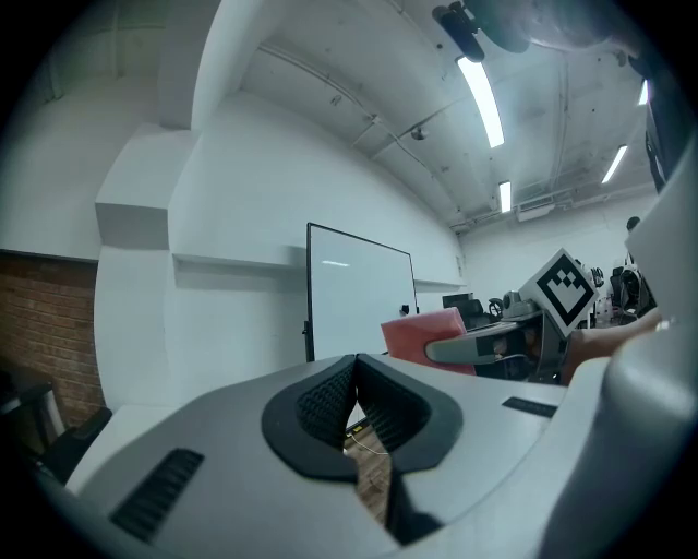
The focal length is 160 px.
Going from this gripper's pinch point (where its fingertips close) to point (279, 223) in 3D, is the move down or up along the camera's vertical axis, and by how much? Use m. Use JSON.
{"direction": "up", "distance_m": 0.391}

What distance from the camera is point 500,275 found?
370.8 centimetres

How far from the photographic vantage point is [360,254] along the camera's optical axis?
121.3 centimetres

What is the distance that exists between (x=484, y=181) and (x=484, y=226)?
80.89 inches

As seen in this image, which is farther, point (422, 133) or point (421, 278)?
point (421, 278)

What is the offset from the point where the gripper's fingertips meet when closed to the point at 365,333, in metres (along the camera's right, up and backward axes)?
(0.093, -0.344, -0.981)

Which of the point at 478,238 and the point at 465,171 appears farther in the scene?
the point at 478,238

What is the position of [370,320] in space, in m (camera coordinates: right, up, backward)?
(0.137, -0.320, -1.148)

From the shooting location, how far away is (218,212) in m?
0.730

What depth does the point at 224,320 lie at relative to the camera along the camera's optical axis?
791 mm

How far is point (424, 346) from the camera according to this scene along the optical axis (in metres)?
0.172

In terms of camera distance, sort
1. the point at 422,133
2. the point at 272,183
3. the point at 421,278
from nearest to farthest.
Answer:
the point at 272,183 < the point at 422,133 < the point at 421,278

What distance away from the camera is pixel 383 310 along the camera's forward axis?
126.7 cm

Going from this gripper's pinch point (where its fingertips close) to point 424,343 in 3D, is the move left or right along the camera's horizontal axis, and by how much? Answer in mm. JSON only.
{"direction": "right", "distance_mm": 77}

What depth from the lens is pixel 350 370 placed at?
0.096 m

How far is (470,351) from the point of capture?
0.437 ft

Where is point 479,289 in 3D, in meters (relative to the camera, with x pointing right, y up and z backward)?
(3.763, -0.414, -4.113)

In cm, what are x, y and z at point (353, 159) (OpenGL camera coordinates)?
(3.3, 137.2, -171.1)

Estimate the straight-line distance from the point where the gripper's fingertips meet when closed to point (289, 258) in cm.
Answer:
97.0

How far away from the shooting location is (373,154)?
6.305ft

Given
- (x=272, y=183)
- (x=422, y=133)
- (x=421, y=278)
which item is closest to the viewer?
(x=272, y=183)

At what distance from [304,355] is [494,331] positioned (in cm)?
118.1

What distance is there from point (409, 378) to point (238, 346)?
1.076m

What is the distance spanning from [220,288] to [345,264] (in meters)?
0.786

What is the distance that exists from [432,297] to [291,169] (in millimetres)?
2720

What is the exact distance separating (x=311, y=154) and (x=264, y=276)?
1.167 m

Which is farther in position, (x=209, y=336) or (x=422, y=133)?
(x=422, y=133)
